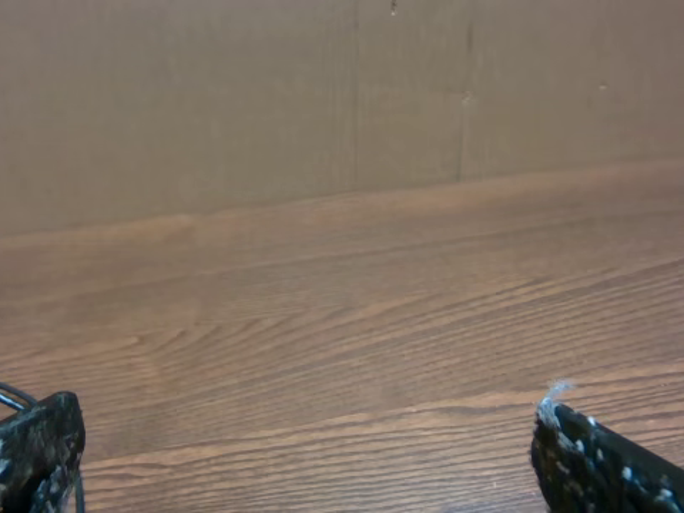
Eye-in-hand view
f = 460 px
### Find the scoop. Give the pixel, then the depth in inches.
I can't tell, because I don't see any scoop.

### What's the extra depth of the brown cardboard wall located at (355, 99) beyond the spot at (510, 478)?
12.4 in

